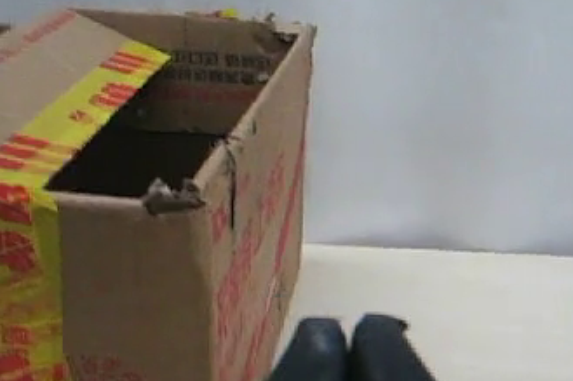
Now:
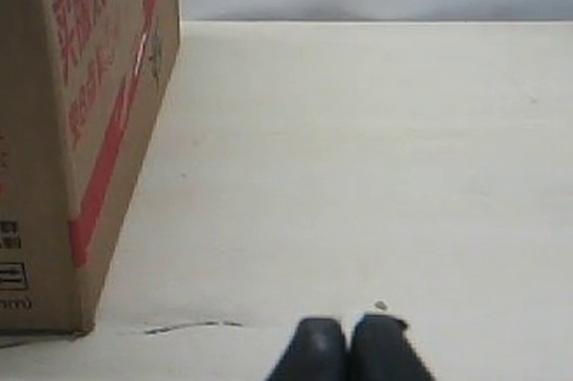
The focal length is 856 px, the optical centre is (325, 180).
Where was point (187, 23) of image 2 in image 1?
[307, 247]
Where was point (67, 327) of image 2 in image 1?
out of view
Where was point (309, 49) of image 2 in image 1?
[419, 278]
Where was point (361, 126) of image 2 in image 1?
[468, 367]
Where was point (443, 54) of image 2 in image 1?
[548, 292]
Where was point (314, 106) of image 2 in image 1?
[423, 342]
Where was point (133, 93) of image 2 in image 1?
[262, 334]
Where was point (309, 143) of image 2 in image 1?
out of view
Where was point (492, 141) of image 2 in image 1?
out of view
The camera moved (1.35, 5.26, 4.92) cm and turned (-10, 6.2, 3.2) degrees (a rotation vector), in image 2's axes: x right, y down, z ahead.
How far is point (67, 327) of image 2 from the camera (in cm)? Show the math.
Match in image 1: out of view, so can't triangulate
Estimated depth ≈ 37.9 cm
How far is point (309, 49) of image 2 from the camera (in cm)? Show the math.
Match in image 1: (419, 278)
Lens distortion: small
Without the rotation = (419, 278) rotated by (10, -6.2, -3.2) degrees = (327, 125)
Disparity in y = 125 - 49 = 76 px
Pixels from centre = 125 - 180 = -55 px
Depth = (focal length · move down - pixels from centre · move ahead) / disparity = (856 · 5.26 - (-55) · 4.92) / 76 = (4502.56 - (-270.6)) / 76 = 4773.16 / 76 = 62.8 cm
